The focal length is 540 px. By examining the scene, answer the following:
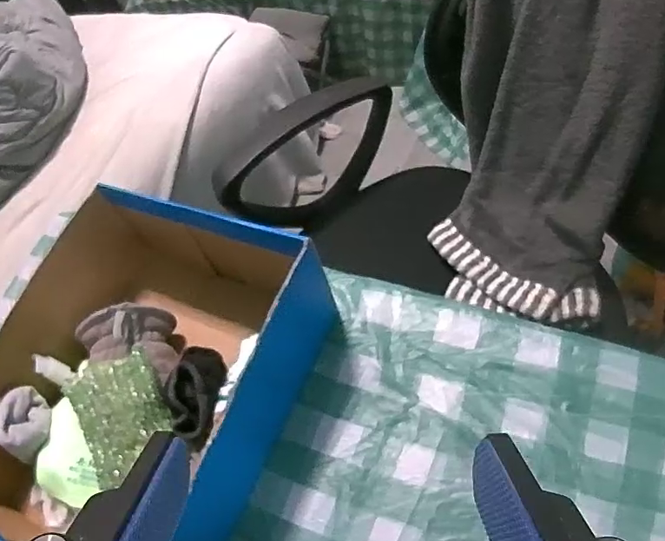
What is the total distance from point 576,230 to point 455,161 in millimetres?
850

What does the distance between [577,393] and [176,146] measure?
90.7cm

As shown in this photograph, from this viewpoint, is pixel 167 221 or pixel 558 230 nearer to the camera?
pixel 167 221

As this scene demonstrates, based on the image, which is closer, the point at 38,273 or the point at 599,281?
the point at 38,273

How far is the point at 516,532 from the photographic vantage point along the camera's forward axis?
0.10m

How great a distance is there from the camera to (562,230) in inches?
25.05

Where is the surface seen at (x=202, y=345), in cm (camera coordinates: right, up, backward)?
(-11.5, -6.5, -46.2)

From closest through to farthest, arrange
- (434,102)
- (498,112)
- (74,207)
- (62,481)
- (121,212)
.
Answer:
(62,481)
(121,212)
(498,112)
(74,207)
(434,102)

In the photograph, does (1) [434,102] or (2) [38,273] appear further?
(1) [434,102]

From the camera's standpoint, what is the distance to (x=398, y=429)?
39.3cm

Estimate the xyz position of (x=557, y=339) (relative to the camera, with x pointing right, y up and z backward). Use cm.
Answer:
(18.2, -5.3, -40.4)

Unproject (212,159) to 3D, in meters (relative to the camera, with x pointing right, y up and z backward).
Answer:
(-0.258, 0.242, -1.122)

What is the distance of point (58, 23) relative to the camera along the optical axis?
1200mm

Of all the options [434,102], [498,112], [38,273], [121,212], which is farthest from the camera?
[434,102]

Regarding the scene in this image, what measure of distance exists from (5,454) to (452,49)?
2.245 ft

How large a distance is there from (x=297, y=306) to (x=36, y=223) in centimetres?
84.4

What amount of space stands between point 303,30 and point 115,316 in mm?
1293

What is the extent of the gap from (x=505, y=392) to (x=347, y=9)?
1.37 metres

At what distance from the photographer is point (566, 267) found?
0.64 m

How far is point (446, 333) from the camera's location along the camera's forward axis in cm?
42.6

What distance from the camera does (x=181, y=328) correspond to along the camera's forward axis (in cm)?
47.5

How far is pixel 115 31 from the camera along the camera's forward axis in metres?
1.33

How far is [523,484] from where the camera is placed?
10.1cm
